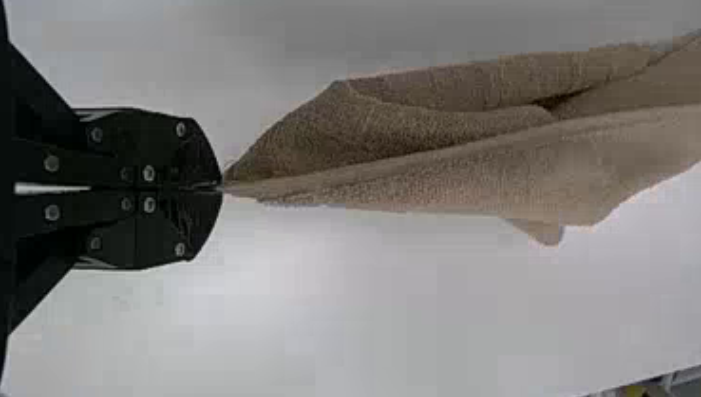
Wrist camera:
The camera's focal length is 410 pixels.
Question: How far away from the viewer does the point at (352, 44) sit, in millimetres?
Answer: Roughly 267 mm.

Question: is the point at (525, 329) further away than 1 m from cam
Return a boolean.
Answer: False

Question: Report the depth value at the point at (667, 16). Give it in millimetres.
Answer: Roughly 269 mm.

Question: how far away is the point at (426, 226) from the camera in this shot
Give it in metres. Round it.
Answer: Roughly 0.33 m.

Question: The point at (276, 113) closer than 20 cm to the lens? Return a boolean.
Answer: False

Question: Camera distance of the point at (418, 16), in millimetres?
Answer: Roughly 259 mm.

